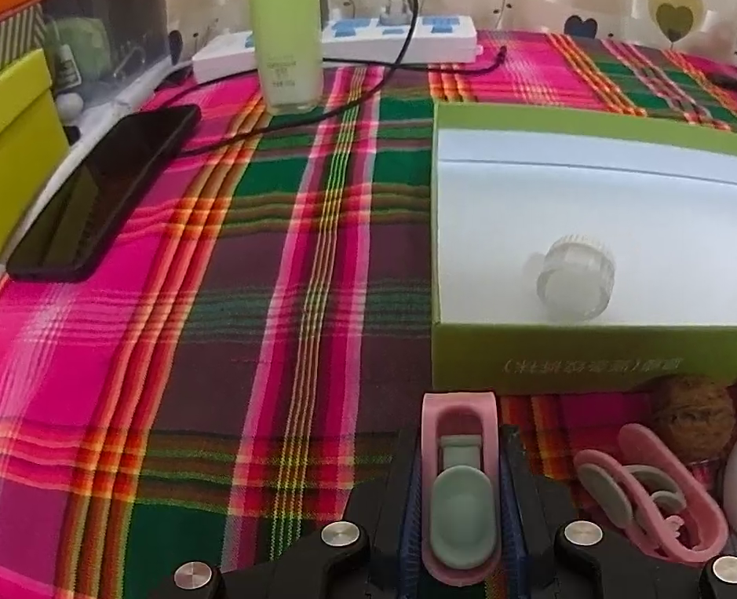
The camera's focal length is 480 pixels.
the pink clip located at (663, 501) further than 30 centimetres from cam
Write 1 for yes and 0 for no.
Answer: 0
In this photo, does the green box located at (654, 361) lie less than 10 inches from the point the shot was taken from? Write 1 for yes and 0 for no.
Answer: 1
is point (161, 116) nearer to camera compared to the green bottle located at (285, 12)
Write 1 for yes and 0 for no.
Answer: 0
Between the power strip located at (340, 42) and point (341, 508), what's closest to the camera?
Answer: point (341, 508)
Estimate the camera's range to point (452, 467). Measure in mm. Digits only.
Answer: 102
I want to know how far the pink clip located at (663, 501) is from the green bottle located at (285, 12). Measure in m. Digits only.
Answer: 0.317
